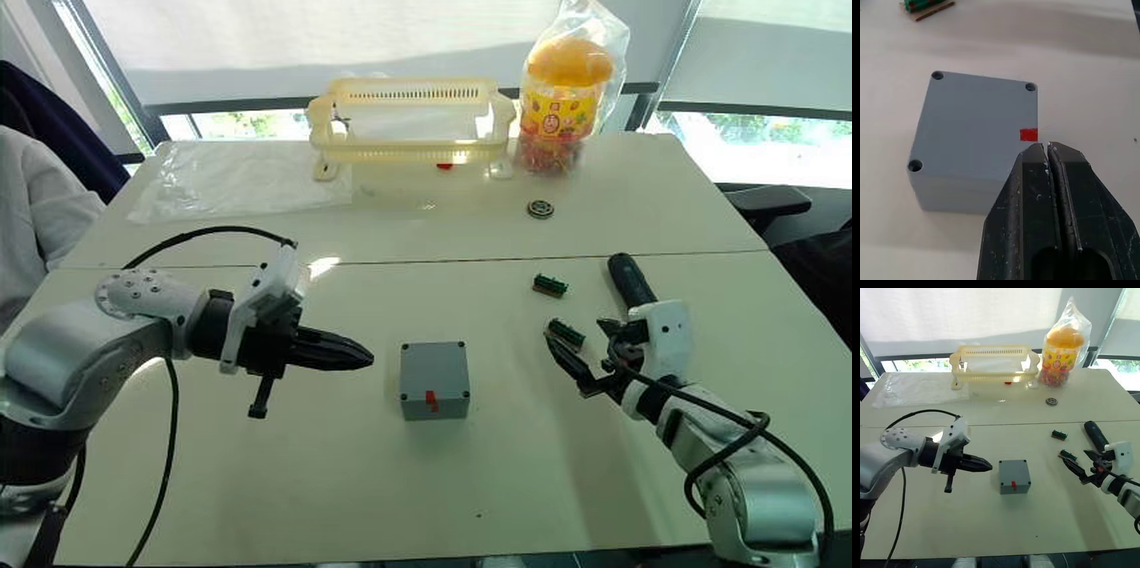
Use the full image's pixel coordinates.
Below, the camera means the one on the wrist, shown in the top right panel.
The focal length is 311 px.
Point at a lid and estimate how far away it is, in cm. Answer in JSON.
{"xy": [980, 117], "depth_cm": 18.5}
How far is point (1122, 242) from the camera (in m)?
0.061
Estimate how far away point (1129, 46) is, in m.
0.352
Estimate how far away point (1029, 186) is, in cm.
7.0
